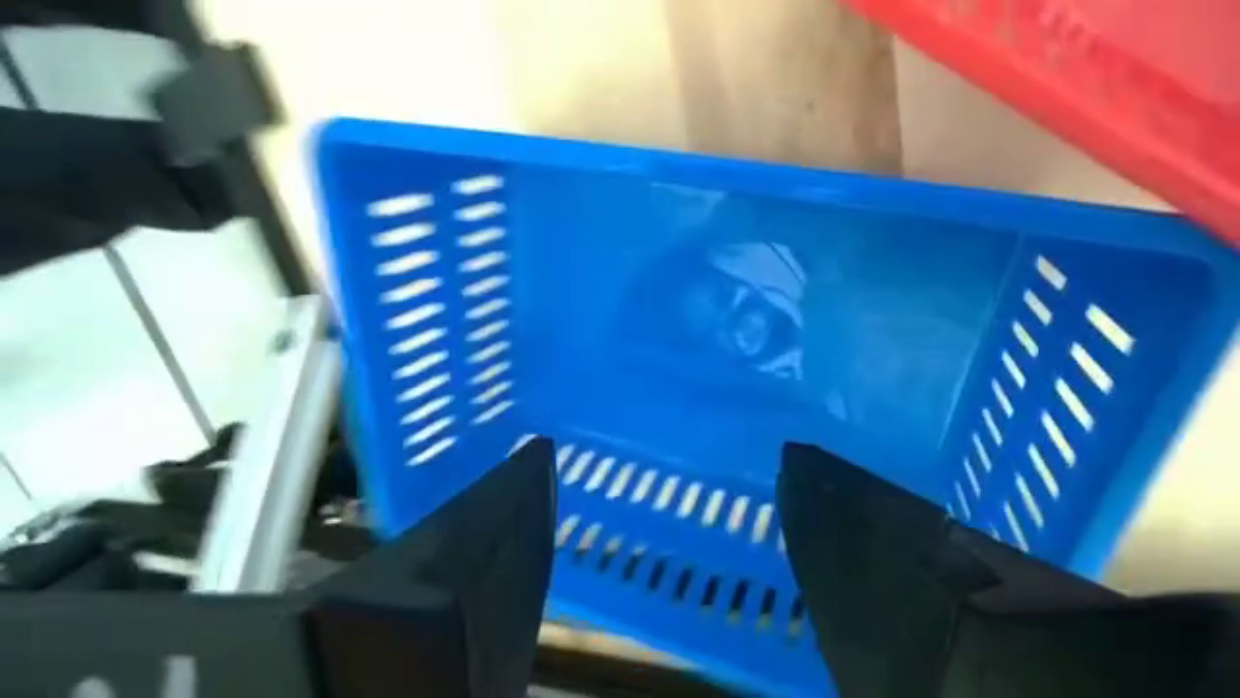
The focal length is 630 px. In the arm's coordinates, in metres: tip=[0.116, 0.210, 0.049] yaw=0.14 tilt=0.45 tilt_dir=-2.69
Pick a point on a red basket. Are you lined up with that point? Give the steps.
Red basket: pixel (1116, 78)
Where the gripper would land: (767, 318)
Gap right in the picture ≈ 0.047 m
Gap up in the picture ≈ 0.062 m
Picture right, in the arm's axes = (cos(yaw), sin(yaw)) = (cos(0.14), sin(0.14)) = (0.990, 0.140)
Picture up, in the arm's axes = (-sin(yaw), cos(yaw)) = (-0.140, 0.990)
Move = gap right * picture right + gap up * picture up = 0.047 * (0.990, 0.140) + 0.062 * (-0.140, 0.990) = (0.038, 0.068) m
Goal = tip + move = (0.116, 0.210) + (0.038, 0.068) = (0.154, 0.278) m
Length of the move = sqrt(0.038^2 + 0.068^2) = 0.078 m
Lined up (within 0.02 m)? 0.078 >= 0.02, so no
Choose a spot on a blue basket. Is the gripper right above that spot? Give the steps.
Blue basket: pixel (673, 309)
Where the gripper would land: (767, 318)
Gap right in the picture ≈ -0.025 m
Gap up in the picture ≈ -0.001 m
Picture right, in the arm's axes = (cos(yaw), sin(yaw)) = (cos(0.14), sin(0.14)) = (0.990, 0.140)
Picture up, in the arm's axes = (-sin(yaw), cos(yaw)) = (-0.140, 0.990)
Move = gap right * picture right + gap up * picture up = -0.025 * (0.990, 0.140) + (-0.001) * (-0.140, 0.990) = (-0.025, -0.004) m
Goal = tip + move = (0.116, 0.210) + (-0.025, -0.004) = (0.091, 0.206) m
Length of the move = sqrt((-0.025)^2 + (-0.004)^2) = 0.025 m
Lined up (within 0.02 m)? 0.025 >= 0.02, so no
